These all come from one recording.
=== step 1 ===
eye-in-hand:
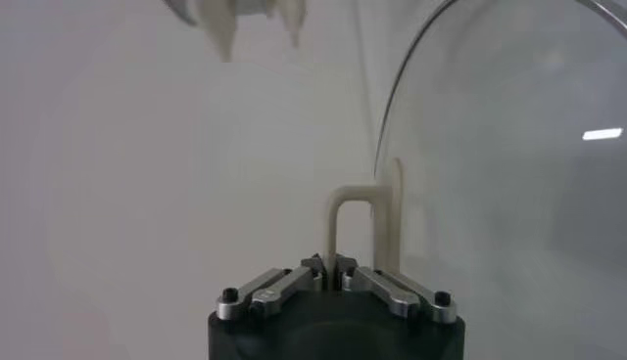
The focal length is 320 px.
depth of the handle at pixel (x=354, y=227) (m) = 0.575
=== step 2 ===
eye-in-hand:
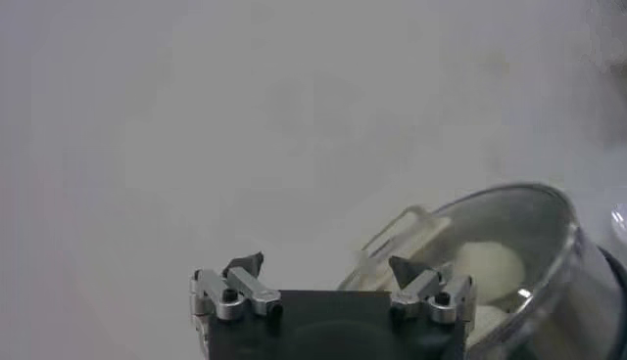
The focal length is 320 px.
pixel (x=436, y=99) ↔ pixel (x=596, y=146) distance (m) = 0.386
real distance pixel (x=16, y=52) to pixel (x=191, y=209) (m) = 0.428
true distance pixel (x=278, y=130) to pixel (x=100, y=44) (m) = 0.375
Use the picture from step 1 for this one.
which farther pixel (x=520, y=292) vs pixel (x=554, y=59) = pixel (x=520, y=292)
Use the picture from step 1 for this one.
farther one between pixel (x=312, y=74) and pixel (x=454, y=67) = pixel (x=312, y=74)
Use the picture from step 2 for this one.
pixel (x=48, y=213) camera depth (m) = 0.597
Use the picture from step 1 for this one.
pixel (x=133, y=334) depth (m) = 0.587
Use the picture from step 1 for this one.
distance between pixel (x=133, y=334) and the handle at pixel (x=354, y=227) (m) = 0.452
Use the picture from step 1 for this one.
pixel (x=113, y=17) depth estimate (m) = 0.533
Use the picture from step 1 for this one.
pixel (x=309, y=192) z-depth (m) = 0.570
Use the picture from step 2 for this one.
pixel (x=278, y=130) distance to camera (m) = 0.642
